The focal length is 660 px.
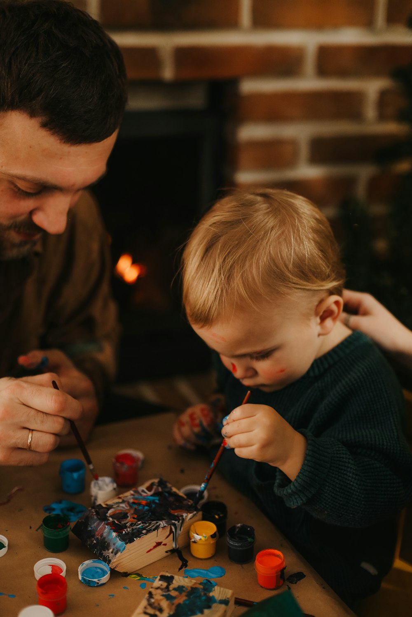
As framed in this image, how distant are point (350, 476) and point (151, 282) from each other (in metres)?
1.26

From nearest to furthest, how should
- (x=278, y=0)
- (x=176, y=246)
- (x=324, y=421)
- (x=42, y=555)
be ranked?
(x=42, y=555)
(x=324, y=421)
(x=278, y=0)
(x=176, y=246)

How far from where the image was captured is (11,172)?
42.4 inches

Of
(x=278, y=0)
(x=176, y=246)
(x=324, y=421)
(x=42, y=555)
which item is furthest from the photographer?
(x=176, y=246)

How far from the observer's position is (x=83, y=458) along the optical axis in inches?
44.9

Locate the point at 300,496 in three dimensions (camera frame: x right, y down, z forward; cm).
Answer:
(13, 27, 93)

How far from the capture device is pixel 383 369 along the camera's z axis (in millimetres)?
1063

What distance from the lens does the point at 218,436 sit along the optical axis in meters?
1.19

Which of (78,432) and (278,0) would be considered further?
(278,0)

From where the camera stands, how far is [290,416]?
109 centimetres

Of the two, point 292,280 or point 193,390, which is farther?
point 193,390

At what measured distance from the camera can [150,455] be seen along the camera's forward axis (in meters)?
1.14

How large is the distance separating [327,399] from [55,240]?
0.75m

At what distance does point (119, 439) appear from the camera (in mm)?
1189

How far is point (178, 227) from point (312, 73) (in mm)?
604

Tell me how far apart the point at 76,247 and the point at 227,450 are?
2.04 ft

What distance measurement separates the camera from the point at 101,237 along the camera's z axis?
5.17ft

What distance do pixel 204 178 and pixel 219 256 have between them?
1.01m

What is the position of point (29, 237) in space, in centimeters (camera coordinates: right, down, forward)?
(-33, -13, 121)

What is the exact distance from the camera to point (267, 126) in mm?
1807

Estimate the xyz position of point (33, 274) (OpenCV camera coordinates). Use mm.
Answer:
(-380, -76, 1451)

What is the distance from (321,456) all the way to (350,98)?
1247 mm

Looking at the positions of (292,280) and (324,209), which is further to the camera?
(324,209)
